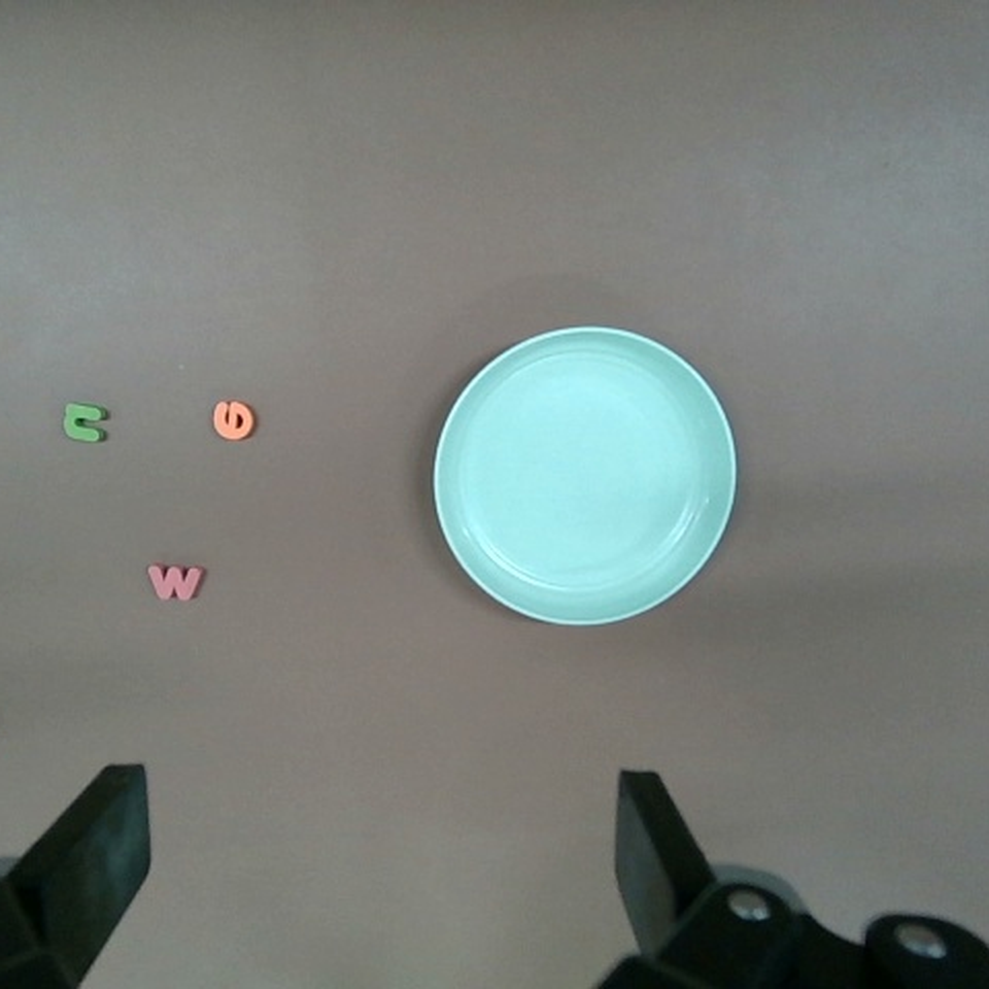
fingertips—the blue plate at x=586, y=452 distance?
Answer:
400mm
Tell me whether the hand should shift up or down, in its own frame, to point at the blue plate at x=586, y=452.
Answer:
up
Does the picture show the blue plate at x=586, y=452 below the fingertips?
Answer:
no
